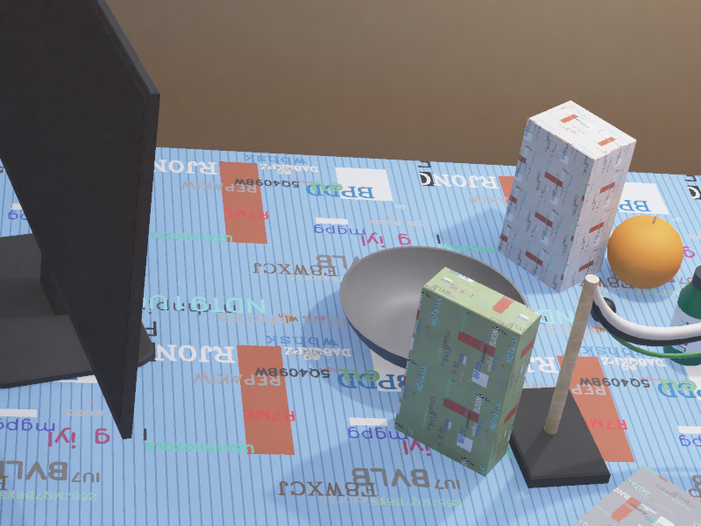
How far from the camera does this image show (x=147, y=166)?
4.140ft

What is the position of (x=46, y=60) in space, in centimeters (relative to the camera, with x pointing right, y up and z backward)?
(-26.7, 17.7, -149.5)

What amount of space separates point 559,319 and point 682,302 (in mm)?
132

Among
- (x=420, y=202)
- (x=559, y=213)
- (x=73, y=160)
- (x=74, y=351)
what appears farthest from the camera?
(x=420, y=202)

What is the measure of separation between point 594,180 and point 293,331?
339 millimetres

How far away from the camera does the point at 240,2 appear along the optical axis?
6.437 feet

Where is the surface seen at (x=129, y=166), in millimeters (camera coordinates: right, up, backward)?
(-168, 74, -1295)

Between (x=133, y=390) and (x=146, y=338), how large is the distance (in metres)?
0.237

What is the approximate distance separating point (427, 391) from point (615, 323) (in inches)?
7.06

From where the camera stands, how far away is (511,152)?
2133 mm

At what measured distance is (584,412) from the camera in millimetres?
1644

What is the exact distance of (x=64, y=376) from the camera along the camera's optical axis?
1574 mm

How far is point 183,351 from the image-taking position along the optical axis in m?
1.634

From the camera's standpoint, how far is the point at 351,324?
5.346 ft

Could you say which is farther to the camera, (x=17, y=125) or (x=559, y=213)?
(x=559, y=213)

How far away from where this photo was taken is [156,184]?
6.084 feet

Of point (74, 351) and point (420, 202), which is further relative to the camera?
point (420, 202)

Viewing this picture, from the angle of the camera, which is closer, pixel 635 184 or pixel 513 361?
pixel 513 361

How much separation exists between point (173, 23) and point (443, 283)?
626 millimetres

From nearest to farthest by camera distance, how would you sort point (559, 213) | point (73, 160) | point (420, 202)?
point (73, 160) → point (559, 213) → point (420, 202)

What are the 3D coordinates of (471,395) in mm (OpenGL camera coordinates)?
(108, -118, -1514)

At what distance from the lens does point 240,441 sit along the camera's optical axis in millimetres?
1544

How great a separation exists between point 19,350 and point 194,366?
0.164 m
